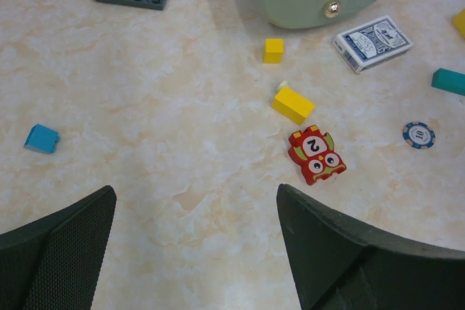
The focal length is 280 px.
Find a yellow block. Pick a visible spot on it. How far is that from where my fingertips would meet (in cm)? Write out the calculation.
Where the fingertips would meet: pixel (195, 191), depth ≈ 14.9 cm
Yellow block: pixel (274, 50), depth ≈ 40.3 cm
Forward = object depth - fingertip depth = 40.3 - 14.9 = 25.4 cm
Right of the fingertips ≈ 11.3 cm
Down from the fingertips ≈ -17.2 cm
Total distance = sqrt(forward^2 + right^2 + down^2) = sqrt(25.4^2 + 11.3^2 + (-17.2)^2) = 32.7 cm
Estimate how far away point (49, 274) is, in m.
0.082
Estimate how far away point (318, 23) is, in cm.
41.1
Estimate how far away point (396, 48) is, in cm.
40.1
